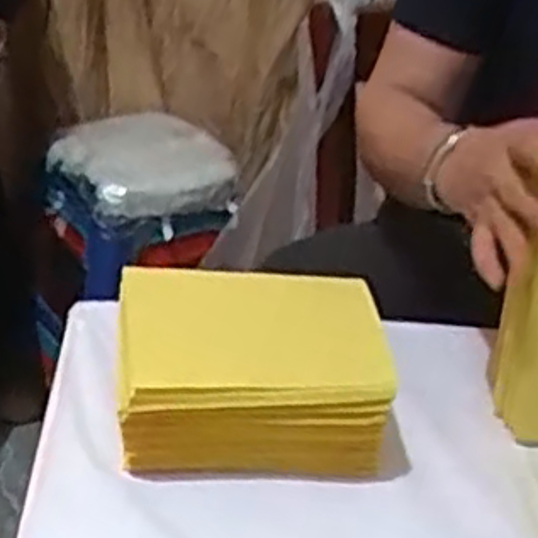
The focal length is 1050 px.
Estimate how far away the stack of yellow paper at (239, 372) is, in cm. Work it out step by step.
Endpoints: (116, 372), (396, 372)
True span: about 17.7 cm
Span in pixels = 396 - 116 = 280 px
Distance from the camera = focal length * true span / span in pixels = 1050 * 17.7 / 280 = 66.4 cm
